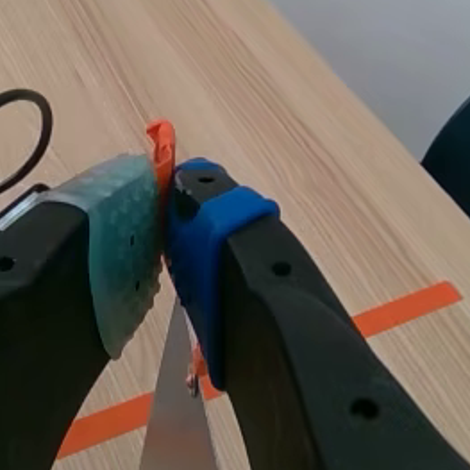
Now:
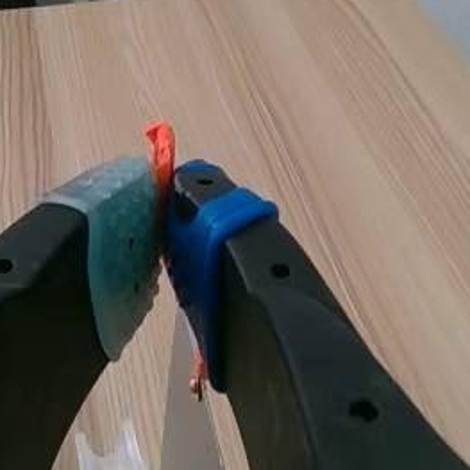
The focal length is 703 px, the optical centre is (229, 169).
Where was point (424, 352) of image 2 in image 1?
[194, 149]
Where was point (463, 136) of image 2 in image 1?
[231, 19]
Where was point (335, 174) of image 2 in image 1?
[132, 46]
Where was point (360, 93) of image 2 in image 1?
out of view
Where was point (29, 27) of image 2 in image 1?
out of view
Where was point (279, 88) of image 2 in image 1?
out of view
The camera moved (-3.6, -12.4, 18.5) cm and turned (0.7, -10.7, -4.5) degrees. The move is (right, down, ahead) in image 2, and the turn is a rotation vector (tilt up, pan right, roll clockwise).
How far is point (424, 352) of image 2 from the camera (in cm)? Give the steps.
Match in image 1: (194, 149)
Lens distortion: small
Corrected for the turn = (194, 149) rotated by (-0.7, 10.7, 4.5) degrees = (327, 160)
Parallax in y = 160 - 352 = -192 px
Pixels from centre = 160 - 169 = -9 px
Depth = (focal length * move down - pixels from centre * move ahead) / parallax = (703 * (-12.4) - (-9) * 18.5) / (-192) = (-8717.2 - (-166.5)) / (-192) = -8550.7 / (-192) = 44.5 cm
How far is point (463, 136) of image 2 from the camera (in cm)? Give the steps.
Match in image 1: (231, 19)
Lens distortion: small
Corrected for the turn = (231, 19) rotated by (-0.7, 10.7, 4.5) degrees = (375, 31)
Parallax in y = 31 - 136 = -105 px
Pixels from centre = 31 - 169 = -138 px
Depth = (focal length * move down - pixels from centre * move ahead) / parallax = (703 * (-12.4) - (-138) * 18.5) / (-105) = (-8717.2 - (-2553)) / (-105) = -6164.2 / (-105) = 58.7 cm
